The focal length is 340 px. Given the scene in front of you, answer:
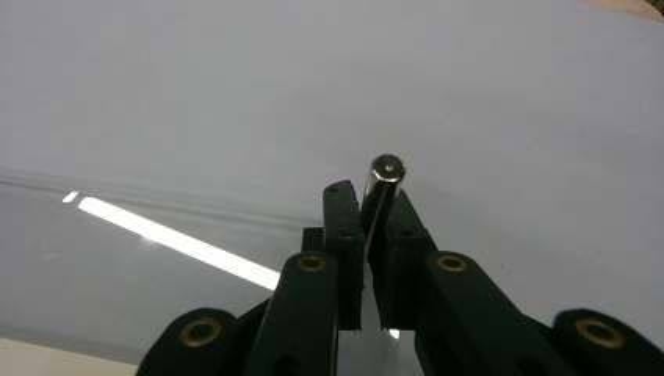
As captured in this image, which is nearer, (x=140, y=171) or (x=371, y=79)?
(x=140, y=171)

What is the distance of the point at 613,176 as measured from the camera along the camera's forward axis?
0.459 feet

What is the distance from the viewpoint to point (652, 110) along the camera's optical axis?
0.157 metres

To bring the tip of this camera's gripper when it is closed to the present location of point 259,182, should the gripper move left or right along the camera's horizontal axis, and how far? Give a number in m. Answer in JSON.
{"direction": "left", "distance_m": 0.037}

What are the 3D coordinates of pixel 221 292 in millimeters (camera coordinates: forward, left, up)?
(114, 37, -35)

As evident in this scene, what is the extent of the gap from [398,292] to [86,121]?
14.5 centimetres

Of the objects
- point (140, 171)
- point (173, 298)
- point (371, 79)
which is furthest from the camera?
point (371, 79)

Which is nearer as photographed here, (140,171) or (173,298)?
(173,298)

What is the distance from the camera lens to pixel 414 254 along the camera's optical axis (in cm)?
7.5

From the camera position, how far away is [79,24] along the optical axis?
0.169 meters

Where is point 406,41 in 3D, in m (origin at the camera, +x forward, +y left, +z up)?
(0.172, -0.038, 0.074)

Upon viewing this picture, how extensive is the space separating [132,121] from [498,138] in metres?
0.157

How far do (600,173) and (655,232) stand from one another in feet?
0.093

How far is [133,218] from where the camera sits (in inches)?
4.89

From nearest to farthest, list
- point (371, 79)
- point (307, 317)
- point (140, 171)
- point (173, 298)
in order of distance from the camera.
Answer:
1. point (307, 317)
2. point (173, 298)
3. point (140, 171)
4. point (371, 79)

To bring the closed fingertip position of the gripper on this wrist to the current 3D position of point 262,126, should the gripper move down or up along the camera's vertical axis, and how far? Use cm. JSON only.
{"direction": "up", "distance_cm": 3.3}

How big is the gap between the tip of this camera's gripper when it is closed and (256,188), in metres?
0.043

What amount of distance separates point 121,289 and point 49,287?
0.024 meters

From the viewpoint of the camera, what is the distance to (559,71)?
0.546 ft

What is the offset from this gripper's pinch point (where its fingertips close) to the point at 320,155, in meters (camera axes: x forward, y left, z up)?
(0.027, 0.013, 0.019)

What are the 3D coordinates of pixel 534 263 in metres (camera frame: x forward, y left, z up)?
(0.122, -0.073, -0.028)

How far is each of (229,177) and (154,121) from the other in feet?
0.145

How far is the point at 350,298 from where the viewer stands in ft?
0.254

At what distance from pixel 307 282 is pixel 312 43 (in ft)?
0.450

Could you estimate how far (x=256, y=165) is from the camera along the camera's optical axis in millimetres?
136

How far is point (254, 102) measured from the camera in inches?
5.93

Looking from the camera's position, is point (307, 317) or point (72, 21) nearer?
point (307, 317)
